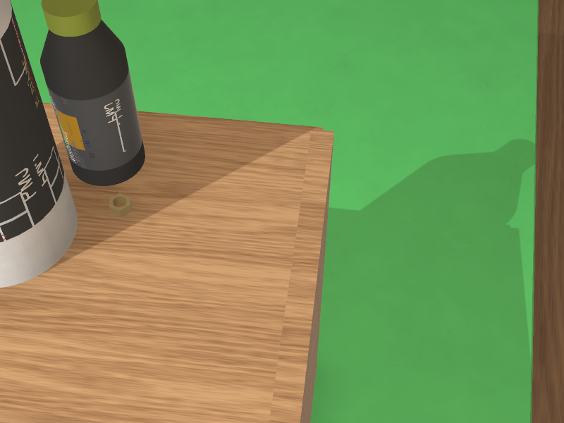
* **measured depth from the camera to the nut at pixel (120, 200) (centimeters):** 49.1
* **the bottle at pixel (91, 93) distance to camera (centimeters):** 44.3
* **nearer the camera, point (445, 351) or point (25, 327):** point (25, 327)
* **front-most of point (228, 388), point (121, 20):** point (228, 388)
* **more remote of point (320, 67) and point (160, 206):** point (320, 67)
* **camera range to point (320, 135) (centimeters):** 53.3
